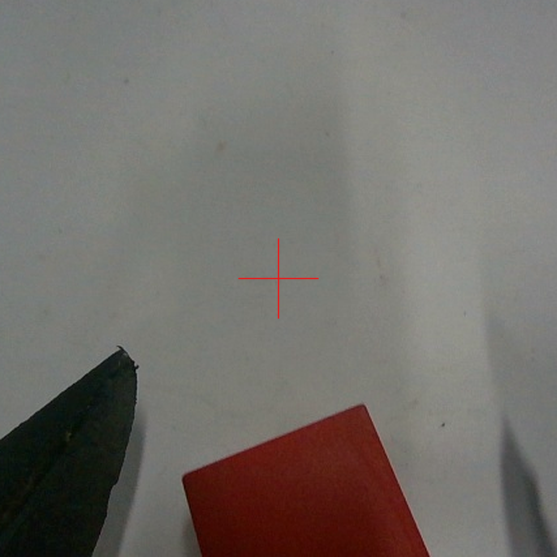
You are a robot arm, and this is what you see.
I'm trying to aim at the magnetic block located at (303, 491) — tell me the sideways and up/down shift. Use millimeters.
left by 10, then down by 6

